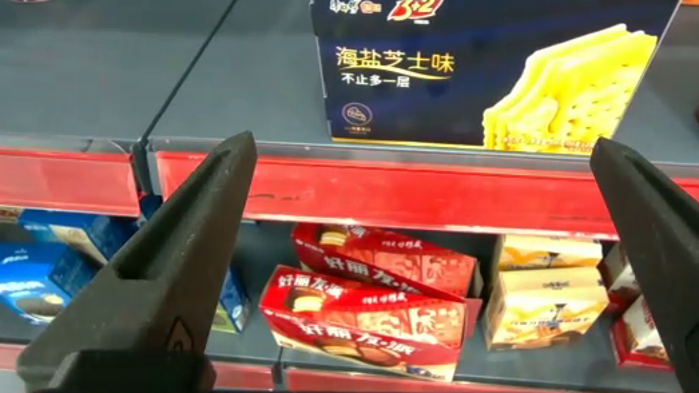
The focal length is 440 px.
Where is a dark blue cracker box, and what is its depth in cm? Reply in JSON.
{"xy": [31, 274], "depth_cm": 49.4}
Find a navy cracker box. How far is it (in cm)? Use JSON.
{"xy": [488, 40], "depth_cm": 19.6}
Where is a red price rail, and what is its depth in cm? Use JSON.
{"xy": [390, 186], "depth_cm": 24.7}
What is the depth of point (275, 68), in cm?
30.0
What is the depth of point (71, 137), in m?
0.255
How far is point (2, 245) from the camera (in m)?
0.522
